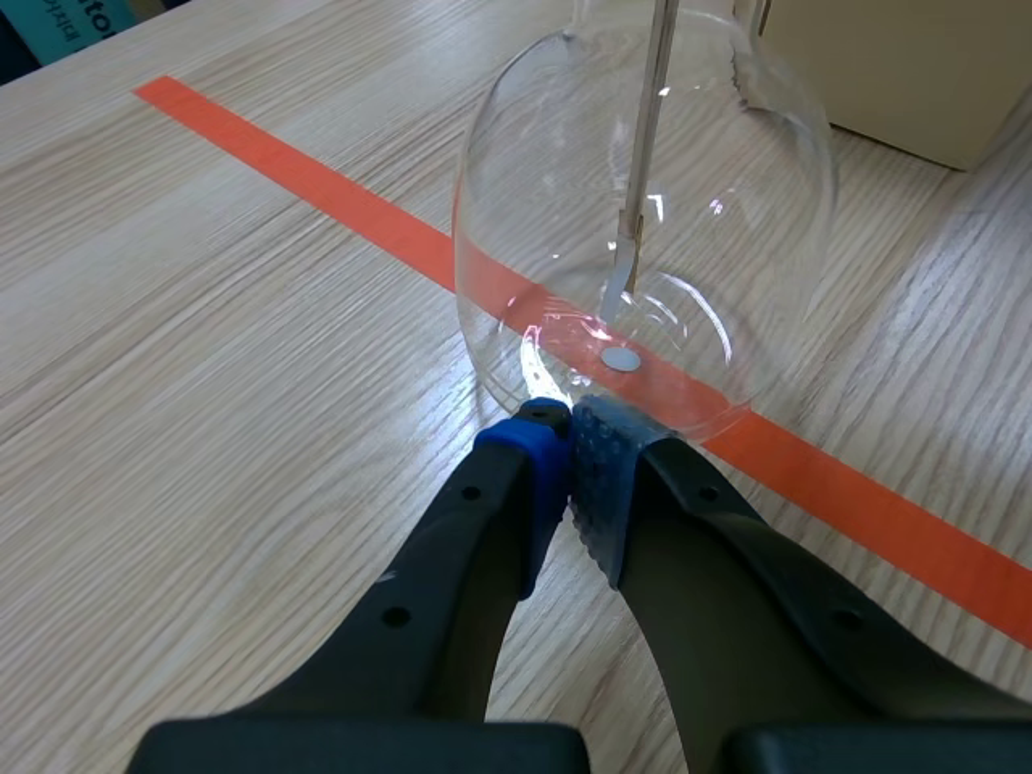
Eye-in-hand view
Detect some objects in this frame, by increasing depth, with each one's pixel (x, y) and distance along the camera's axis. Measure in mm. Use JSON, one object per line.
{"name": "orange tape strip", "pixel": [995, 589], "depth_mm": 155}
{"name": "cardboard box", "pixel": [936, 81], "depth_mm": 232}

